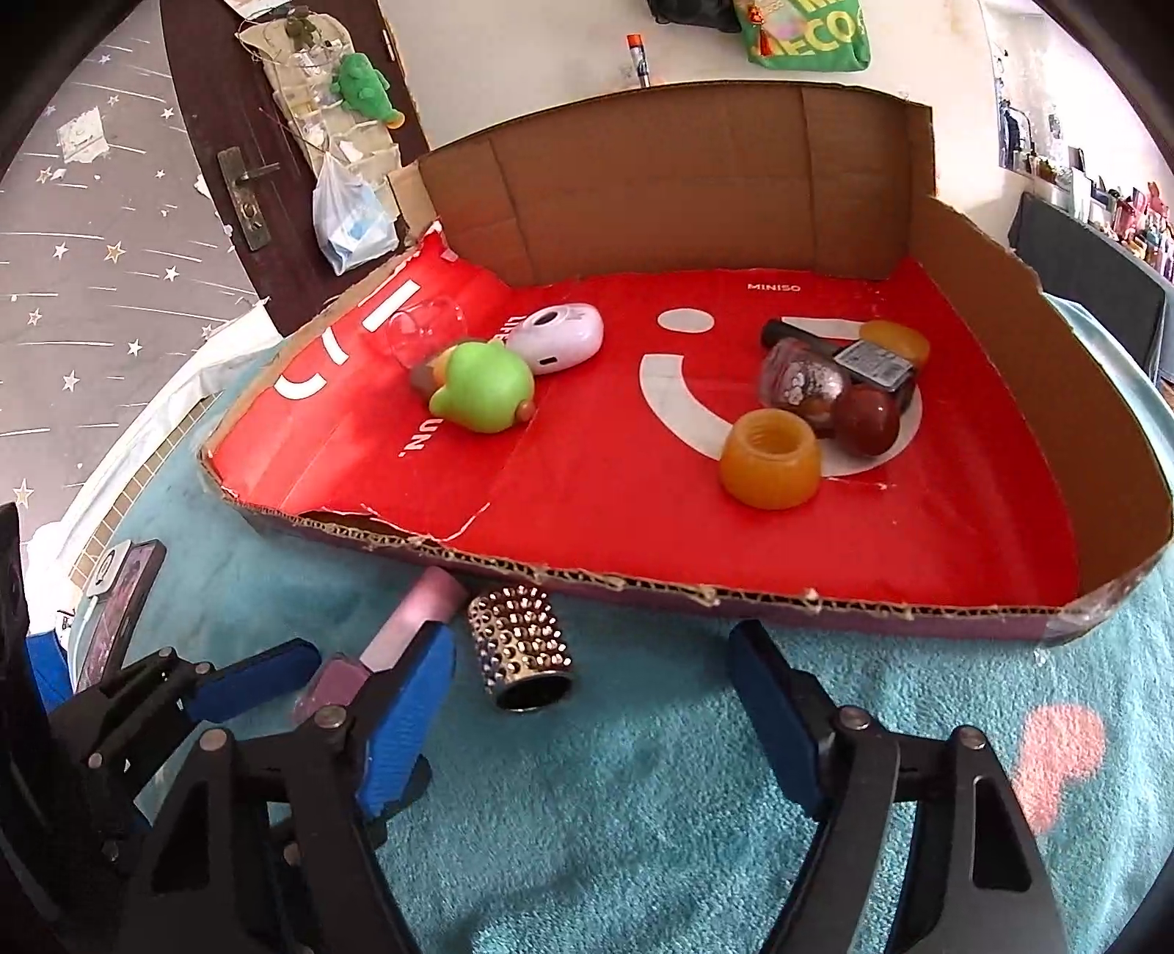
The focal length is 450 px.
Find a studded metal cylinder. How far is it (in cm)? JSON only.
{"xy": [522, 650], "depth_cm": 11.0}
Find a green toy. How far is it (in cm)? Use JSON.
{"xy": [481, 393], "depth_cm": 18.2}
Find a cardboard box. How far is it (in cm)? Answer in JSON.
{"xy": [661, 588], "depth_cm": 9.1}
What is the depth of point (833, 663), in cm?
10.8
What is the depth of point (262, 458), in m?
0.20
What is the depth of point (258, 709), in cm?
13.3
